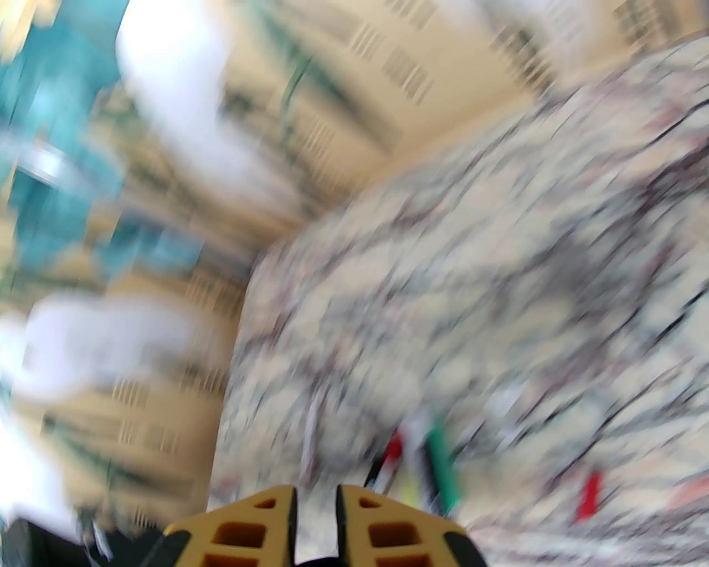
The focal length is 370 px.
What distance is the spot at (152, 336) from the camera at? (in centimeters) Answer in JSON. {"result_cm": 76.0}
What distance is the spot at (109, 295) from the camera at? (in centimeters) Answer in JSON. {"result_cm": 71.6}
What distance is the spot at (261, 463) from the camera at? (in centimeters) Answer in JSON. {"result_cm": 56.4}
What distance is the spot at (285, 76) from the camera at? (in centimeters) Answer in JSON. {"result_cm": 47.4}
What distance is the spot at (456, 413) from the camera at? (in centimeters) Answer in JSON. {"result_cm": 35.0}
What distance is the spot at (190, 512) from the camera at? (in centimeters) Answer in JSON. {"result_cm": 67.7}
